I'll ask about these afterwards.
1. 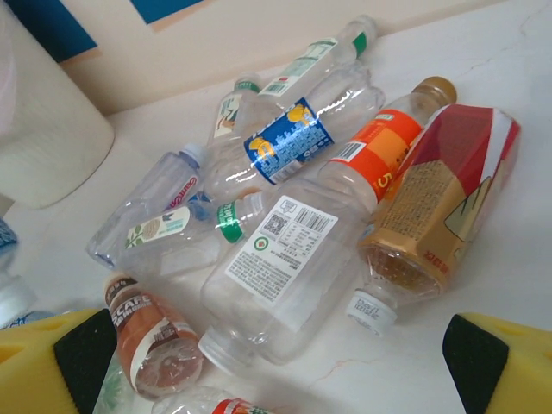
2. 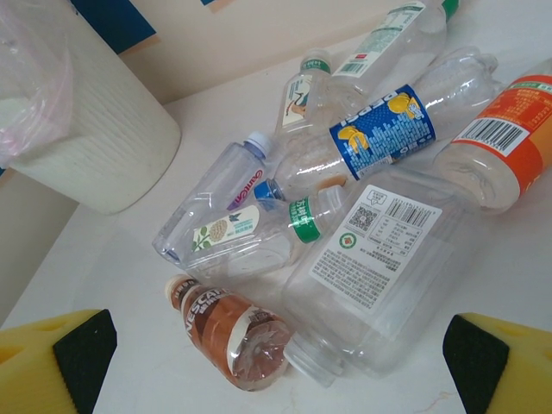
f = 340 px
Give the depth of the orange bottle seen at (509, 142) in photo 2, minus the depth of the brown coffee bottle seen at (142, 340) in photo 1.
-0.04 metres.

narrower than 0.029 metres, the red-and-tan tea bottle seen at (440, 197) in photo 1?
No.

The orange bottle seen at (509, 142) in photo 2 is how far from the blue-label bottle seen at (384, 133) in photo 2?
0.10 metres.

